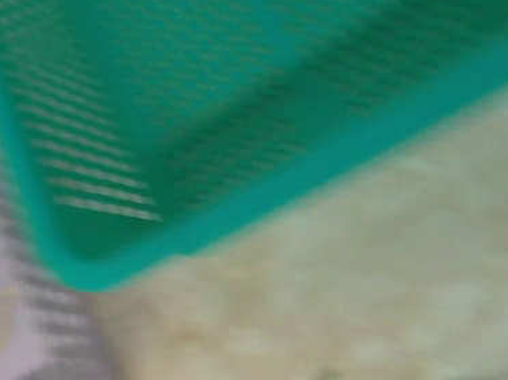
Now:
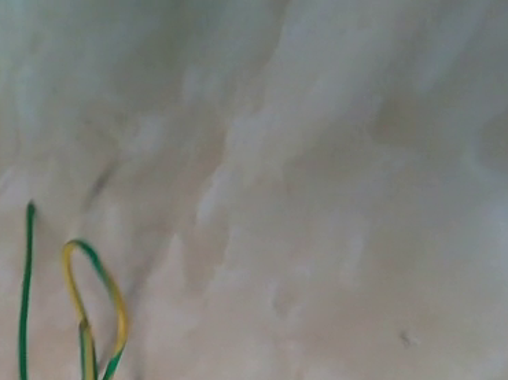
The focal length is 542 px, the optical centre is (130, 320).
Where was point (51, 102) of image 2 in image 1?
[306, 301]
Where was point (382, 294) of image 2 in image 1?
out of view
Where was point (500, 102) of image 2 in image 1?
out of view
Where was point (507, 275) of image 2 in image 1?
out of view
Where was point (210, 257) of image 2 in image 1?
out of view
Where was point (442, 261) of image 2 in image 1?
out of view
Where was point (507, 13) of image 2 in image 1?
out of view
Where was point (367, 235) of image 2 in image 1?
out of view
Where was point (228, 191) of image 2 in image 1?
out of view
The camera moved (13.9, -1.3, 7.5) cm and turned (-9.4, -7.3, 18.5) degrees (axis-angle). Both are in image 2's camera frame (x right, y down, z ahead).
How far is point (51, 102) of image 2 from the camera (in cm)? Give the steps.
Match in image 1: (306, 301)
Lens distortion: small
Corrected for the turn = (306, 301) rotated by (9.4, 7.3, -18.5) degrees = (360, 137)
Shift in x = 360 - 51 = 309 px
Pixels from centre = 360 - 130 = 230 px
Depth = (focal length * move right - pixels from centre * move ahead) / shift = (542 * 13.9 - 230 * 7.5) / 309 = (7533.8 - 1725) / 309 = 5808.8 / 309 = 18.8 cm
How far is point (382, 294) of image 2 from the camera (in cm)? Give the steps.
Match in image 1: out of view, so can't triangulate
Depth: about 14.8 cm
